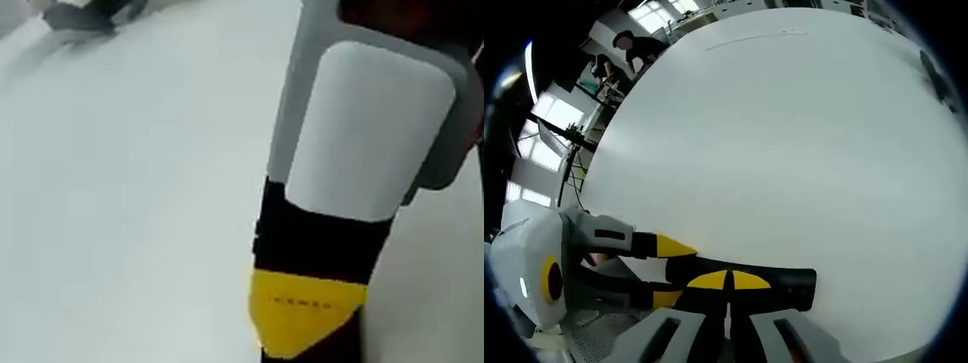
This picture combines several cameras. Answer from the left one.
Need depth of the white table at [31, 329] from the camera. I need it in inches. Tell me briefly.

In this image, the depth of the white table at [31, 329] is roughly 6.6 inches.

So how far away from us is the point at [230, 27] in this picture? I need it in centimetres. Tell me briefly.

The distance between the lens and the point at [230, 27] is 41.9 centimetres.

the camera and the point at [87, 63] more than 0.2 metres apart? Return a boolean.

True

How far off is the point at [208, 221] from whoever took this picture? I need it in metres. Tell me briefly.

Measured from the camera, the point at [208, 221] is 0.196 metres away.

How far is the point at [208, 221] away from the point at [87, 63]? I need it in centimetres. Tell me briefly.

The estimated distance from the point at [87, 63] to the point at [208, 221] is 34.4 centimetres.

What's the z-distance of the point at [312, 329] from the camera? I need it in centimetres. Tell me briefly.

The point at [312, 329] is at a depth of 9.1 centimetres.

